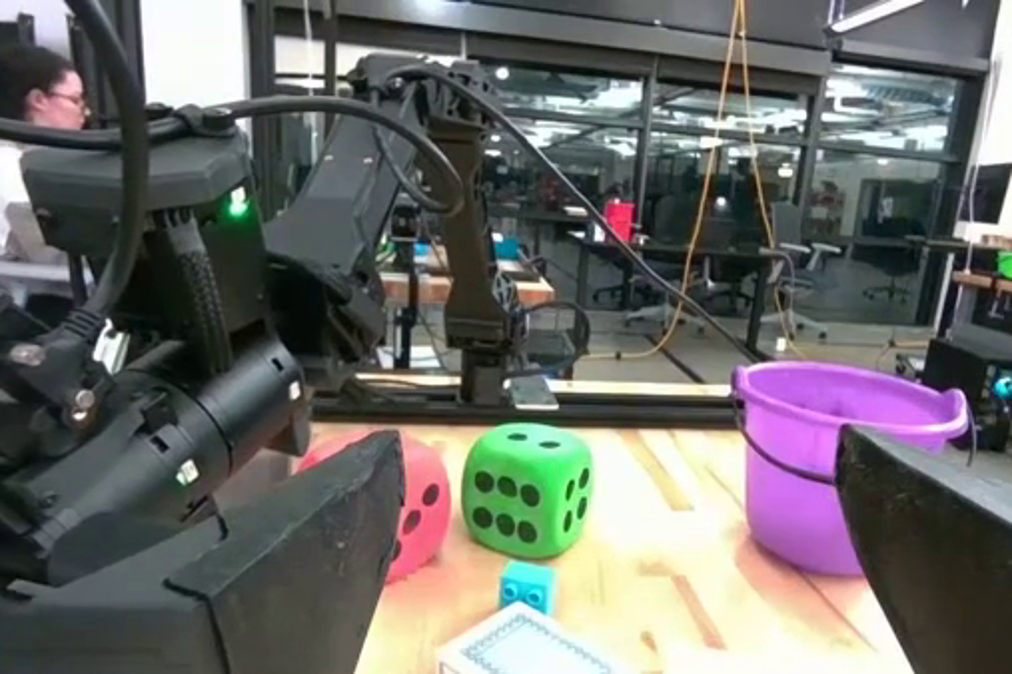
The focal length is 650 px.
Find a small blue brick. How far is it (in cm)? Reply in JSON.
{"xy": [525, 585], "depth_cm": 39.5}
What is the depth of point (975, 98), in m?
4.75
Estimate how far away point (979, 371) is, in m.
2.96
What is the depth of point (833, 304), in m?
5.09
